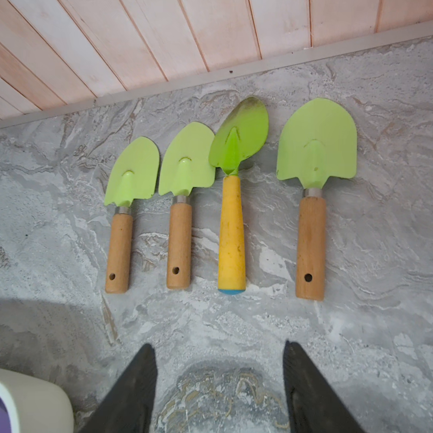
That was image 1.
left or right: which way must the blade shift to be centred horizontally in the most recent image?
right

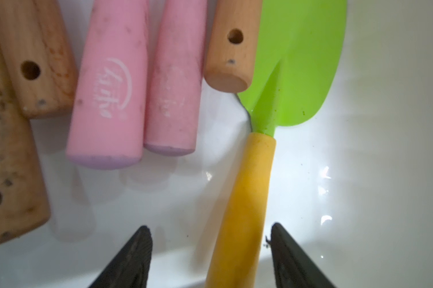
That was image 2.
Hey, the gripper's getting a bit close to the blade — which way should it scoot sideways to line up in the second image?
right

